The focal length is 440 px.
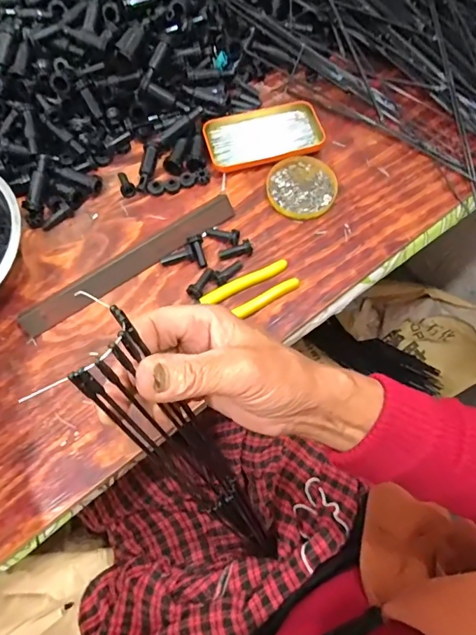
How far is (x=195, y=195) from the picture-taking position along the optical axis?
54.1cm

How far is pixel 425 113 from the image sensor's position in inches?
22.67

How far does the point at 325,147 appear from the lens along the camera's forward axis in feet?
1.823

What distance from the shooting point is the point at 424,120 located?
57.8 centimetres

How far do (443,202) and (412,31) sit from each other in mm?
241

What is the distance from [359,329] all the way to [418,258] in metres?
0.305

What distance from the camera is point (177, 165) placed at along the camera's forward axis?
540mm

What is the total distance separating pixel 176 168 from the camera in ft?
1.757

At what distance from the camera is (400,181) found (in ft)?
1.780

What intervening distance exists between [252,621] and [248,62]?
0.674 m

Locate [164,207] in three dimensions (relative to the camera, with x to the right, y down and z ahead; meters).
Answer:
(-0.089, -0.134, 0.535)

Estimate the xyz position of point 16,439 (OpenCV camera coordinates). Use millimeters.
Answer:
(-217, 119, 430)

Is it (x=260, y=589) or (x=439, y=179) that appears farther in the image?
(x=439, y=179)

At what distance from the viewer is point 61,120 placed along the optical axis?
534mm

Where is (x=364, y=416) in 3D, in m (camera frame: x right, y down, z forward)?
(0.083, 0.065, 0.290)

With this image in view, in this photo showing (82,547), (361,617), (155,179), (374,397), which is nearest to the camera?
(374,397)

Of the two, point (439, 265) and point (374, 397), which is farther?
point (439, 265)

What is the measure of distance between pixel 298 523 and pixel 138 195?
44.4cm

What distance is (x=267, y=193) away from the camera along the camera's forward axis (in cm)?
53.2

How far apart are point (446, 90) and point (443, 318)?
0.708 m

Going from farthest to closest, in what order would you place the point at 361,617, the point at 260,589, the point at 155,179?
the point at 155,179, the point at 260,589, the point at 361,617

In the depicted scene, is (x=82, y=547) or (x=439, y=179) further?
(x=82, y=547)

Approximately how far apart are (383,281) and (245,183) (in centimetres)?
68.6
